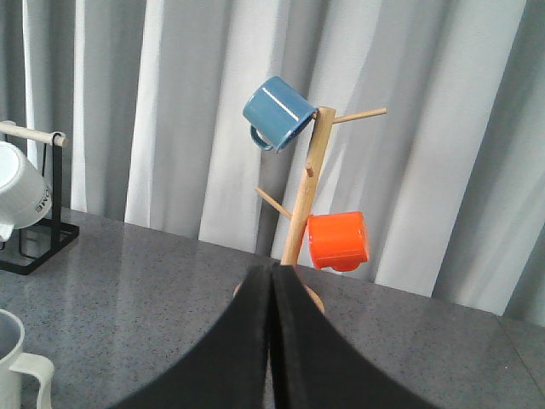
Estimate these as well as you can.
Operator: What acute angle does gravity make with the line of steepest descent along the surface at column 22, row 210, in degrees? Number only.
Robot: 20
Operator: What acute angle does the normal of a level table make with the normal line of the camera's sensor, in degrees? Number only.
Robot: 68
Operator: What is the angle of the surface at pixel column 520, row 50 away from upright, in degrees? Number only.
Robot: 0
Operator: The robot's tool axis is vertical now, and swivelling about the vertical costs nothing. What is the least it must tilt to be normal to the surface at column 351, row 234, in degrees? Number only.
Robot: 60
